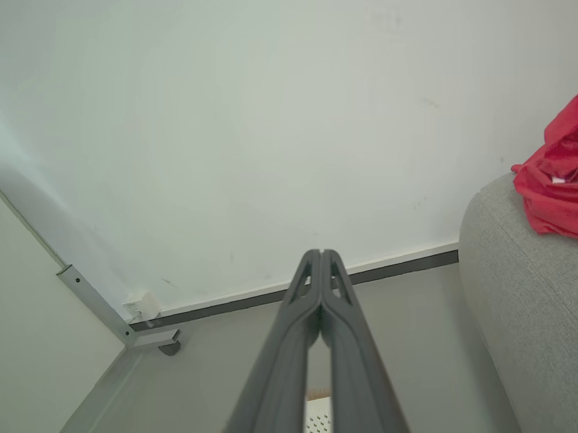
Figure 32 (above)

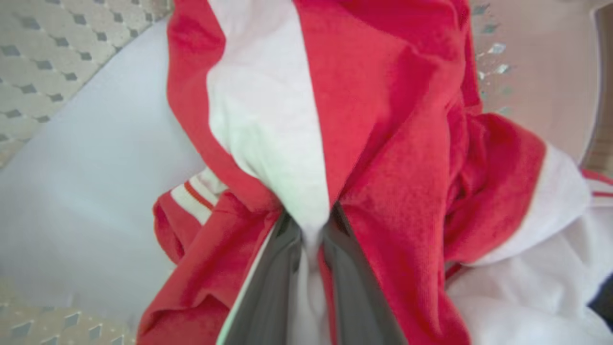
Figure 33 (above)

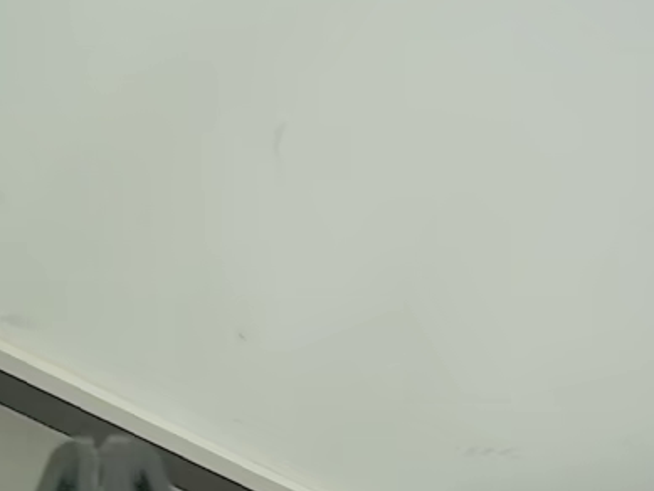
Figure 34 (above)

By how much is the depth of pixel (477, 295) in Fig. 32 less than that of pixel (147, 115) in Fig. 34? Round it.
31cm
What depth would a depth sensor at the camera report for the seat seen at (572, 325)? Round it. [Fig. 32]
about 21cm
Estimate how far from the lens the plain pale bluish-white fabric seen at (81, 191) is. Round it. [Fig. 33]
about 12cm
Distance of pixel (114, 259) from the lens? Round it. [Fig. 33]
about 13cm
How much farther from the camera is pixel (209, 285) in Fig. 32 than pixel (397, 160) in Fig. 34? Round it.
23cm
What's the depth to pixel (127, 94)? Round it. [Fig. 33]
about 13cm
